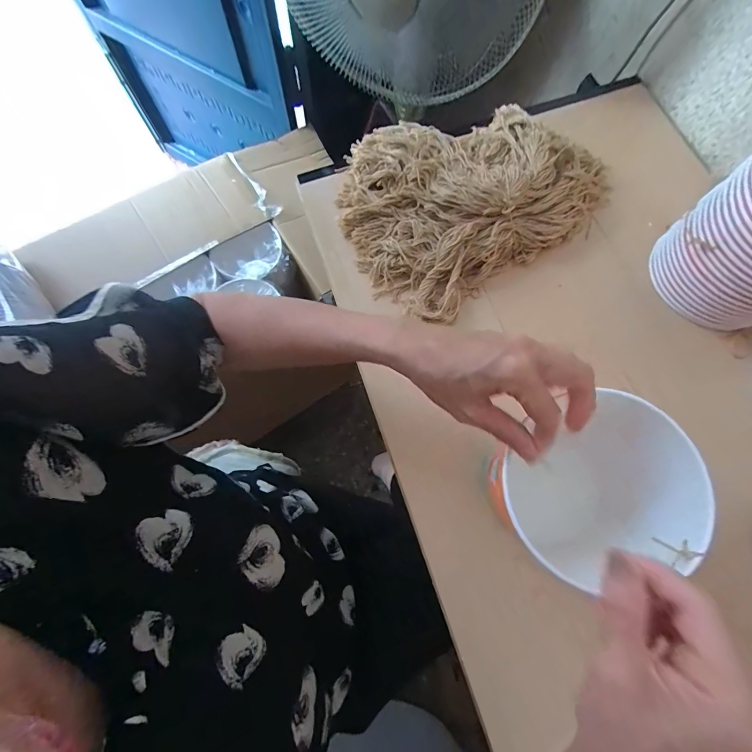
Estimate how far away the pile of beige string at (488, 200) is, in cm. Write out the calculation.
Edges: (376, 295), (583, 148)
Real size ≈ 35.3 cm
Apparent size = sqrt((583 - 376)^2 + (295 - 148)^2) = 254 px
Focal length ≈ 360 px
Depth = focal length * real size / apparent size = 360 * 35.3 / 254 = 50.0 cm
